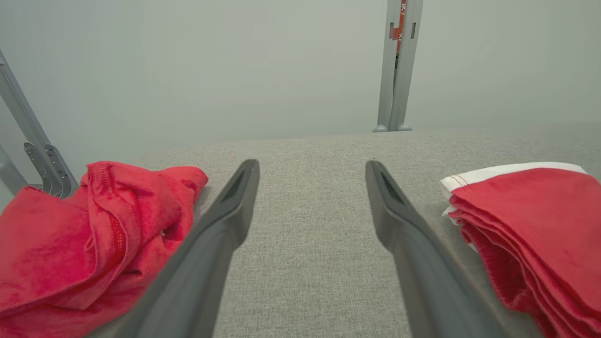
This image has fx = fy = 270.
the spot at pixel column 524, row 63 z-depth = 24 inches.
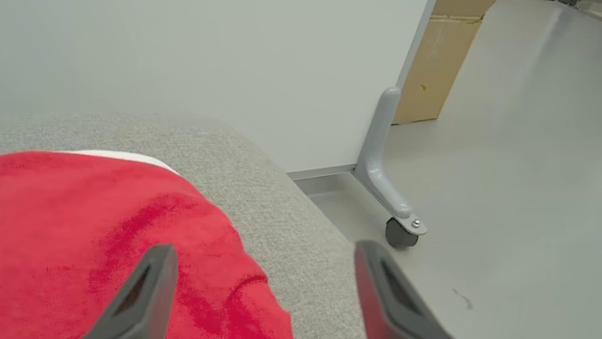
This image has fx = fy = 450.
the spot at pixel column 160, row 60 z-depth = 24 inches.
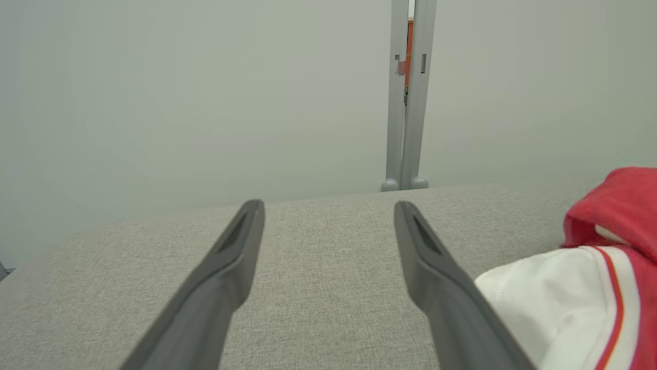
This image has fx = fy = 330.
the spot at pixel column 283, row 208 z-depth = 16 inches.
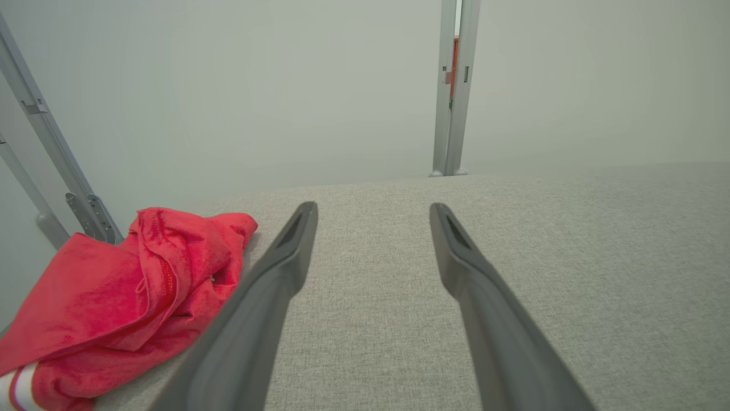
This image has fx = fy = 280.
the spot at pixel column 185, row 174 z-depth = 30 inches.
